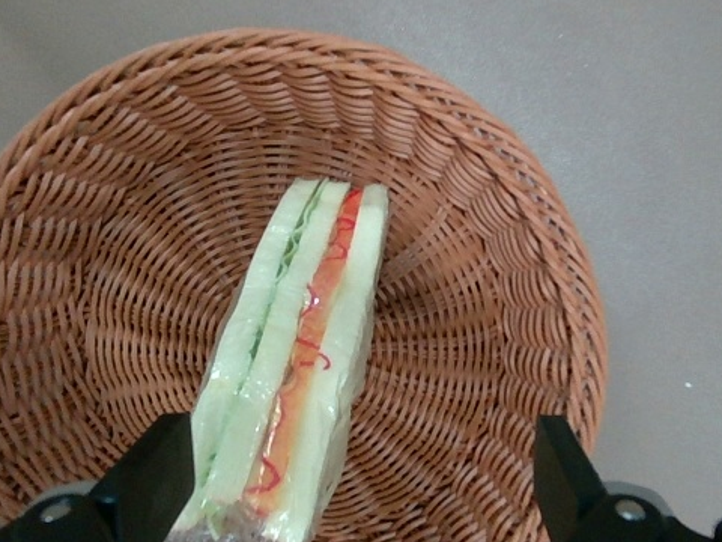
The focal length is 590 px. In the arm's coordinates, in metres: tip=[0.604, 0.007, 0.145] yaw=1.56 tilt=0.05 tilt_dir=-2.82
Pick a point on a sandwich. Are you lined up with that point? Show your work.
Sandwich: at (304, 350)
Where the gripper would land: (390, 314)
Gap right in the picture ~ -0.028 m
Gap up in the picture ~ 0.006 m, ignoring height (the point only appears below the landing spot because of the viewpoint)
Picture right, in the arm's axes = (cos(yaw), sin(yaw)) = (cos(1.56), sin(1.56)) = (0.011, 1.000)
Picture up, in the arm's axes = (-sin(yaw), cos(yaw)) = (-1.000, 0.011)
Move = gap right * picture right + gap up * picture up = -0.028 * (0.011, 1.000) + 0.006 * (-1.000, 0.011) = (-0.006, -0.028) m
New position = tip + move = (0.604, 0.007) + (-0.006, -0.028) = (0.598, -0.021) m
Length of the move = sqrt((-0.006)**2 + (-0.028)**2) = 0.029 m
Lined up (within 0.02 m)? 0.029 >= 0.02, so no
